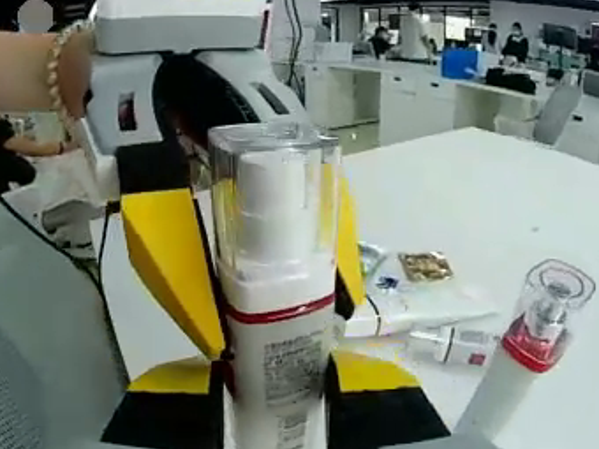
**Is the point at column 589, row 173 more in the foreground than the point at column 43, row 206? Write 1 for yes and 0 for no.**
1

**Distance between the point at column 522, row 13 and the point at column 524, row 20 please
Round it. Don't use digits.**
Fourteen centimetres

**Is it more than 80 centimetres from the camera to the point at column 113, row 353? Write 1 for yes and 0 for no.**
0

